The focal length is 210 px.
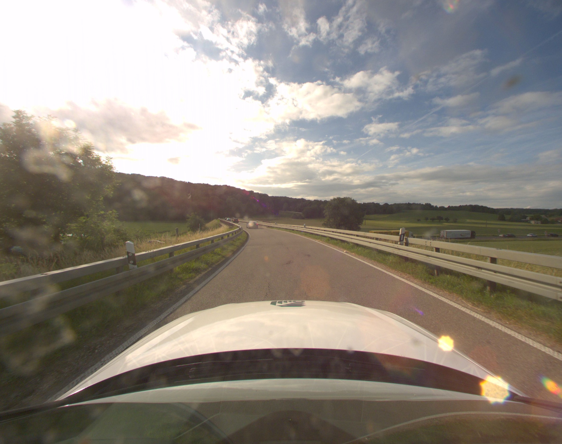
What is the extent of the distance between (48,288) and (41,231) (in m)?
8.65

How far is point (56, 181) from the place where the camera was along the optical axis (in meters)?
8.54

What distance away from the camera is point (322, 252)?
988 centimetres

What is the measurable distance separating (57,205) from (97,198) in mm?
1367

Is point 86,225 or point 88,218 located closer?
point 88,218

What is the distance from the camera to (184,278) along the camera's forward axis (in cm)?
591

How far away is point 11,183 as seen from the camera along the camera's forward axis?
29.6 ft

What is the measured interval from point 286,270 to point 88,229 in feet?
37.4

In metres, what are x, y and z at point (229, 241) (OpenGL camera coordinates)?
(-3.26, -1.19, -12.44)

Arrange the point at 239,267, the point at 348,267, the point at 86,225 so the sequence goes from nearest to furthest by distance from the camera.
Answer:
the point at 348,267 < the point at 239,267 < the point at 86,225

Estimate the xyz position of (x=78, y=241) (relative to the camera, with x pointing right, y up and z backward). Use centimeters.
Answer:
(-1032, -104, -1053)

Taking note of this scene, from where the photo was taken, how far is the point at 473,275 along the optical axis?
3.97 metres

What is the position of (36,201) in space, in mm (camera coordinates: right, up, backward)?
(-9672, 735, -8200)

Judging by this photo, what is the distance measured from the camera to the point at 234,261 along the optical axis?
8539 mm

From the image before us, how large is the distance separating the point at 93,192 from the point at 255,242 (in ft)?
31.1

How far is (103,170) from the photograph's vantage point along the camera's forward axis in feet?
32.8

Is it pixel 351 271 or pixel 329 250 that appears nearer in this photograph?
pixel 351 271

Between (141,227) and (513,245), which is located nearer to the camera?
(141,227)

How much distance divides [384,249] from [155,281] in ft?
23.2

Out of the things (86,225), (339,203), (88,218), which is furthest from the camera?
(339,203)

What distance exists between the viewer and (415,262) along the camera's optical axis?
6.11m

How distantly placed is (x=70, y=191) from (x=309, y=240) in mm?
13562

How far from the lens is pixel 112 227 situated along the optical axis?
12171mm
